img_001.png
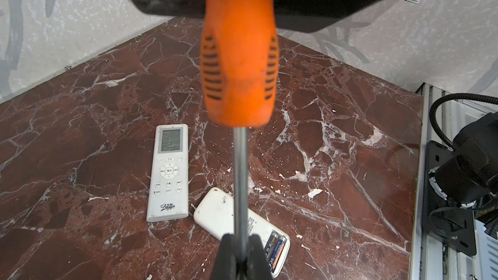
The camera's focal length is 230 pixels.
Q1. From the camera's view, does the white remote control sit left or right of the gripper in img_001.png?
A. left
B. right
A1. A

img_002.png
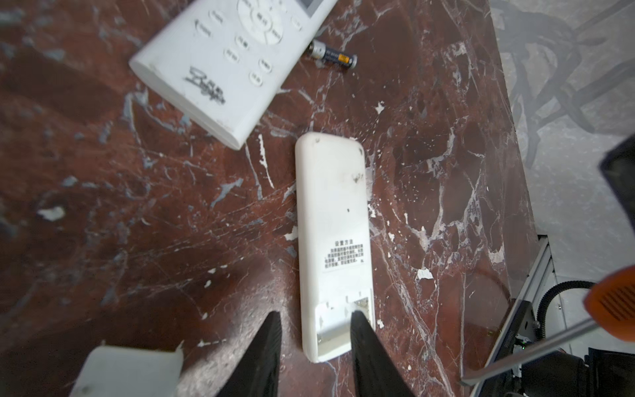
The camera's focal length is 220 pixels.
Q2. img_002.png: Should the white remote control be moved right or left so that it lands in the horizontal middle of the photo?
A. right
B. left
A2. A

